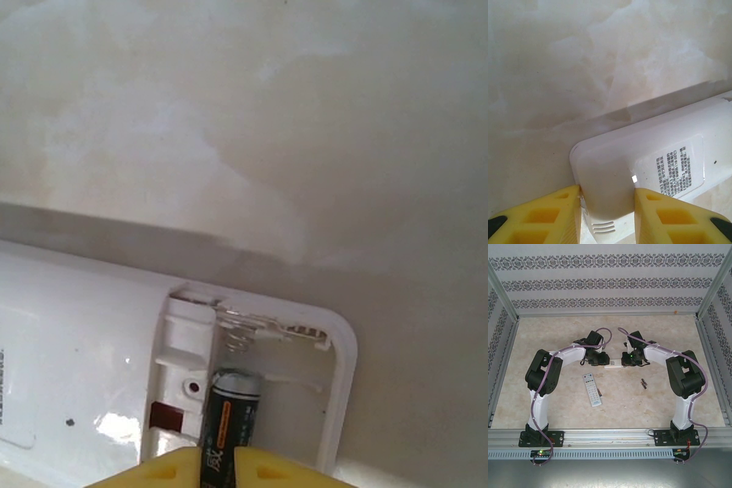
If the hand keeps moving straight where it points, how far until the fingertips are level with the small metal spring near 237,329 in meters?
0.013 meters.
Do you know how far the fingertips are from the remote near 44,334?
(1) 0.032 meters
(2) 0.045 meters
2
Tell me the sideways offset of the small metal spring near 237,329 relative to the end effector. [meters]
0.004 meters to the right.
